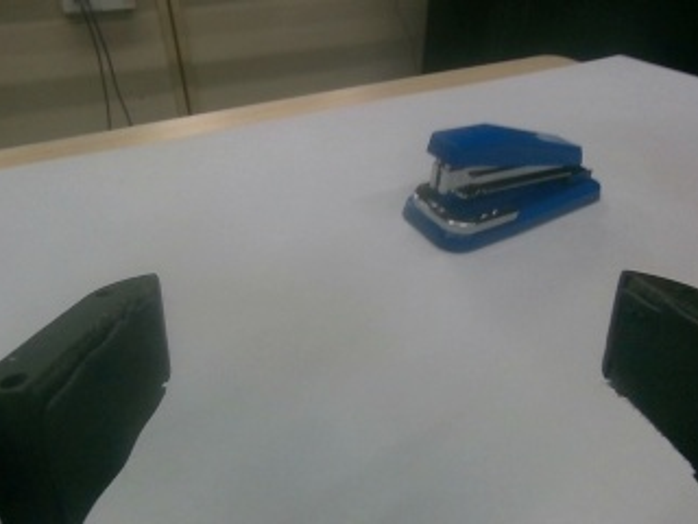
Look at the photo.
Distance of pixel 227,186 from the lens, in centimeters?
32.9 cm
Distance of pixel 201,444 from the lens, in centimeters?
17.8 cm
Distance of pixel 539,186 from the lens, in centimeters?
30.4 cm
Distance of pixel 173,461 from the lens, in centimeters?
17.2 cm
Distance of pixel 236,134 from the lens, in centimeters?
39.6 cm
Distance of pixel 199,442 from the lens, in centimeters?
17.9 cm
